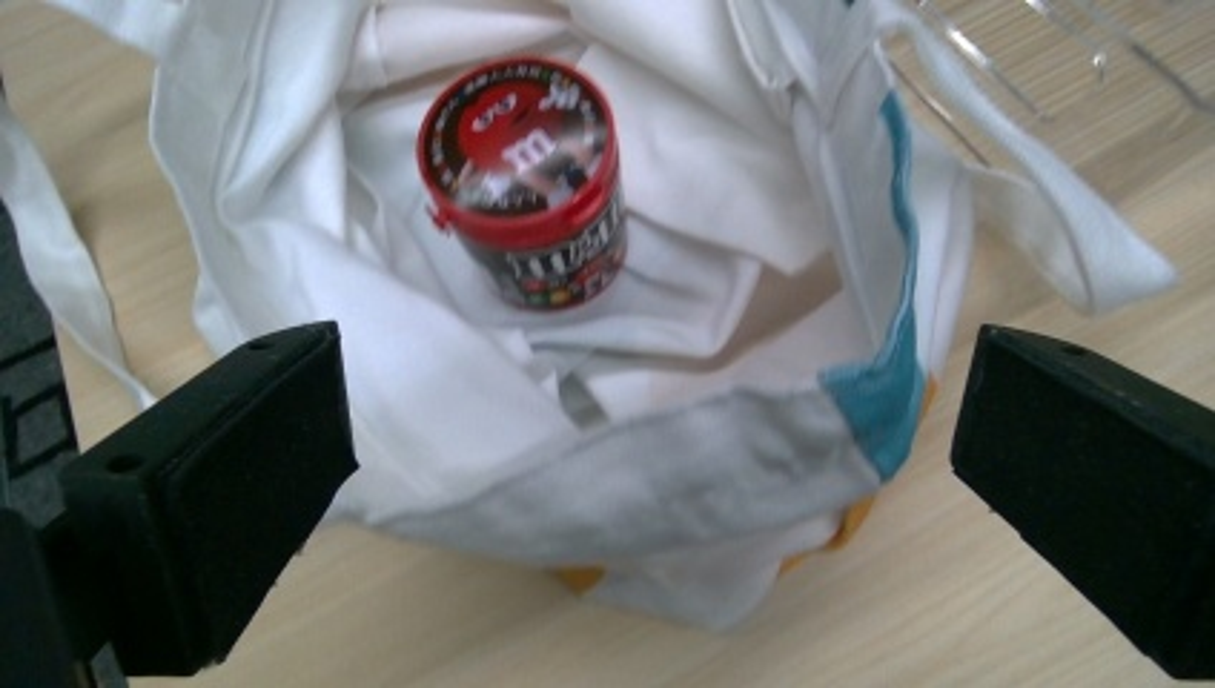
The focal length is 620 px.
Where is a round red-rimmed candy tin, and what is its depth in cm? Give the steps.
Position in the image: (517, 139)
Edges: (496, 65), (557, 307)
Span in pixels = √((557 - 496)² + (307 - 65)²) = 250 px
Physical span ≈ 8.4 cm
Distance = focal length × physical span / span in pixels = 620 × 8.4 / 250 = 20.8 cm
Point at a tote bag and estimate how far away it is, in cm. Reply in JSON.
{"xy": [646, 440], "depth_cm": 14.0}
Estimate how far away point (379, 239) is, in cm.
25.5
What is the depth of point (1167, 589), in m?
0.064
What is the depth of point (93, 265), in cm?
28.7
